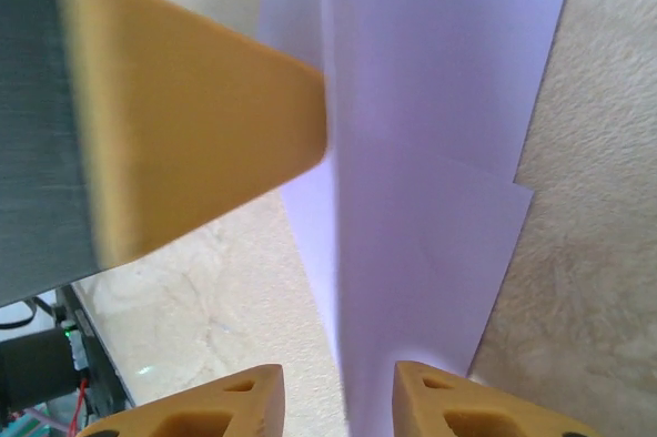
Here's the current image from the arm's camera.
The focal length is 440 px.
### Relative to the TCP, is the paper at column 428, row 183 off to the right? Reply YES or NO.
YES

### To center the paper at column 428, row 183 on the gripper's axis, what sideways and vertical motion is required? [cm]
Right: 2.0 centimetres / up: 3.6 centimetres.

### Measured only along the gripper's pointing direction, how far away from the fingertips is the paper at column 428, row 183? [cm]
Approx. 2.5 centimetres.

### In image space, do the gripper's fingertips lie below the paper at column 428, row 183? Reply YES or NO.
YES.

